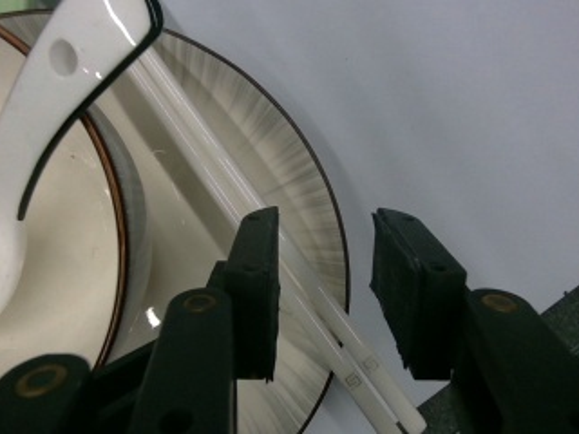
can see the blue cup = no
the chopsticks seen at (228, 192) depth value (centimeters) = 14
